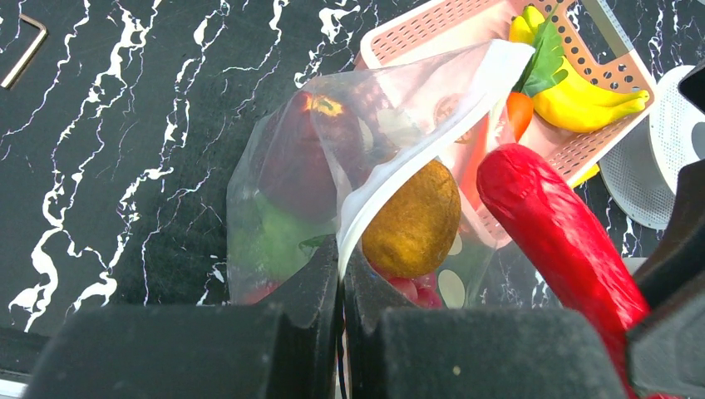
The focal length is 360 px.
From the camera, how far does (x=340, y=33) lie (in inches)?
14.75

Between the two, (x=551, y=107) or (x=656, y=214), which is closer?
(x=551, y=107)

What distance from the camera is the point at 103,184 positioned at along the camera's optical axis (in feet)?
0.951

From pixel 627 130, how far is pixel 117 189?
1.597 feet

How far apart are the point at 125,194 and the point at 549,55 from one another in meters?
0.451

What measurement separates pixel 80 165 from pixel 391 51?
0.960 feet

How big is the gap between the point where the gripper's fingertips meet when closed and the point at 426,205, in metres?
0.052

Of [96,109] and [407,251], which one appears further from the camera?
[96,109]

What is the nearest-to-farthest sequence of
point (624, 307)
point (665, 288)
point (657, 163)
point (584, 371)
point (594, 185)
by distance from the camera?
point (584, 371) < point (624, 307) < point (665, 288) < point (657, 163) < point (594, 185)

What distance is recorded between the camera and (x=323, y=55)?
1.198 feet

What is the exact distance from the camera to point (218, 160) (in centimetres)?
32.0

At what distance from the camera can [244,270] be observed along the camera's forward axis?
28.5 cm

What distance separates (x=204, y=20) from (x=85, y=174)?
17.4 centimetres

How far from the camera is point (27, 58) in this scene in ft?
0.937

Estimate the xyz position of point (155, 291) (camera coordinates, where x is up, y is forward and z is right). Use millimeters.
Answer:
(-72, 291, -155)

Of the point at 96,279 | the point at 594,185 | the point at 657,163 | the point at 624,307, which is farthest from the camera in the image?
the point at 594,185

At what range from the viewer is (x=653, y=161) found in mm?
408

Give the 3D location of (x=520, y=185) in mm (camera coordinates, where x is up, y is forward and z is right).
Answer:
(6, 122, 59)

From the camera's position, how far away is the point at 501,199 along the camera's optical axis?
0.417 ft

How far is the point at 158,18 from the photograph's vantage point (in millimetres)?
321

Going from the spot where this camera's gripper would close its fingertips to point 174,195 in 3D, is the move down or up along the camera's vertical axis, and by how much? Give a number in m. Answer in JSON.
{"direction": "up", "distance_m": 0.024}

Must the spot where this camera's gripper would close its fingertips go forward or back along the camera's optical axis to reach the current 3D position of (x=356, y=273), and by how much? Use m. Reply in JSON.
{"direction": "back", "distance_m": 0.048}

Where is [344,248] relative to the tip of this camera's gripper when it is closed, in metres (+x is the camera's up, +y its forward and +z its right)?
(0.004, -0.037, 0.002)

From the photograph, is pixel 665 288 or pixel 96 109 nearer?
pixel 665 288

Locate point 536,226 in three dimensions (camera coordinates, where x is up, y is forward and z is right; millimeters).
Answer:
(-8, 120, 64)

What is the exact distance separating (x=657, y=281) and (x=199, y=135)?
32.2cm

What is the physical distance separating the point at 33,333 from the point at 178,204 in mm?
137
